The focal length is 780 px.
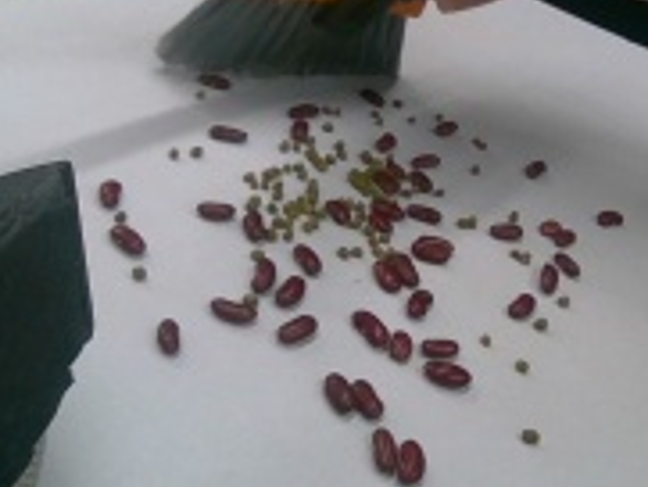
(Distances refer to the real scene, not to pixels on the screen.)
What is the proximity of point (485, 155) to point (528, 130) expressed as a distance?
0.05 metres

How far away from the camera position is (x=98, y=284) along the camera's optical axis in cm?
27.5

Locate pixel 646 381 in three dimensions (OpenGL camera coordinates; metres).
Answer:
(0.122, -0.052, -0.290)

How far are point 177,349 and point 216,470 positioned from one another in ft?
0.15

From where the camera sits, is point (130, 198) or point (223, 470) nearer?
point (223, 470)

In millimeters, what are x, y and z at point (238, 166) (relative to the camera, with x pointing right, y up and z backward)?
(-38, 35, -350)

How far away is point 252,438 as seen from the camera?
238 millimetres

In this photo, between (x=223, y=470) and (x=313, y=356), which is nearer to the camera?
(x=223, y=470)

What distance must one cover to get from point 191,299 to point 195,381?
0.04m

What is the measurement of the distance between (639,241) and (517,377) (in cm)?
13.1

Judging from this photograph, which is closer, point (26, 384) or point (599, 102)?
point (26, 384)

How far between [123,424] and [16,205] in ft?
0.54

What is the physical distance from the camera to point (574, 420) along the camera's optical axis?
0.27 metres

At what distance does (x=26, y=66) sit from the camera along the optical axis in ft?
1.25

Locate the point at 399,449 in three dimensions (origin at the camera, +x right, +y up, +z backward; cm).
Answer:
(2.4, -6.3, -24.4)

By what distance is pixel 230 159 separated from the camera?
13.89 inches

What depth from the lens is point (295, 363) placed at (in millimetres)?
265

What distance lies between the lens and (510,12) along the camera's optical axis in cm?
60.6

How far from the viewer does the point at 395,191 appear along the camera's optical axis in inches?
14.08

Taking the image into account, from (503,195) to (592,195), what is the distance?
55 mm

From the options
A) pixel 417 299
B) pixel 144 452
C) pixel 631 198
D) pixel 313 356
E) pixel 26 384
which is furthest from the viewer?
pixel 631 198

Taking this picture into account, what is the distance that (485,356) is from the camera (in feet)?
0.93

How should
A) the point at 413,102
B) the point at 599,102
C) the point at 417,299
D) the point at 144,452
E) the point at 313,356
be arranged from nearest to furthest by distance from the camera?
the point at 144,452 < the point at 313,356 < the point at 417,299 < the point at 413,102 < the point at 599,102
